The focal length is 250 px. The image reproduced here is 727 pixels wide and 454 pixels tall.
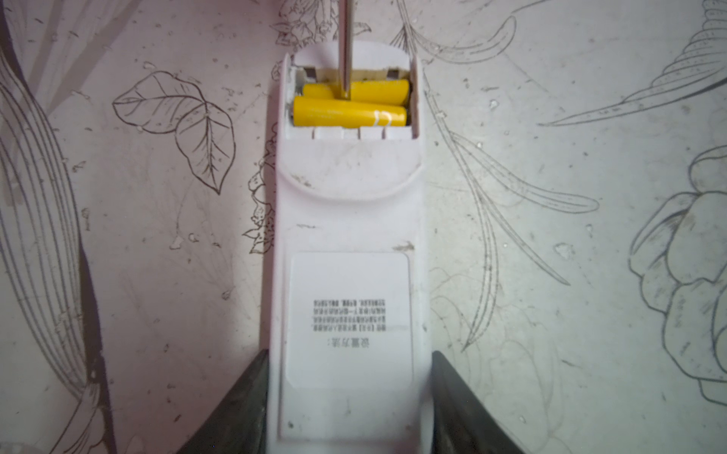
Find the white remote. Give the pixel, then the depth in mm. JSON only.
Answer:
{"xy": [345, 220], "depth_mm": 89}

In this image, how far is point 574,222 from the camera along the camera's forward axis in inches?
4.12

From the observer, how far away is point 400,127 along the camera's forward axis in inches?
3.76

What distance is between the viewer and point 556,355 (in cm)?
9.7

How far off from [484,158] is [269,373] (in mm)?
114

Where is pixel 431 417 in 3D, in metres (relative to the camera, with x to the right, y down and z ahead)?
(0.026, 0.057, 0.080)

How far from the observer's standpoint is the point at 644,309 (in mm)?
99

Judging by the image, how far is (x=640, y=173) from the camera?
107mm

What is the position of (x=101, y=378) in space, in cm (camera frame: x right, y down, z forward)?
(-9.7, 5.8, 10.0)

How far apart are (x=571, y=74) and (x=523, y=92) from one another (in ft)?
0.077

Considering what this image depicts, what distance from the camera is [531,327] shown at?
0.099 metres

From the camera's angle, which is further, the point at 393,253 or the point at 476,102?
the point at 476,102

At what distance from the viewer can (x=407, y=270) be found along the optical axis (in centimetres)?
8.7

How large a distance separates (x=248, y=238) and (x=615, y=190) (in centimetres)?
15.4

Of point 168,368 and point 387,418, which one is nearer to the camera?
point 387,418

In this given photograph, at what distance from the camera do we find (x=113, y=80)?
11.9cm

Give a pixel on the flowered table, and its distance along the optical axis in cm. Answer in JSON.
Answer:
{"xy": [551, 235], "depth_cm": 10.4}
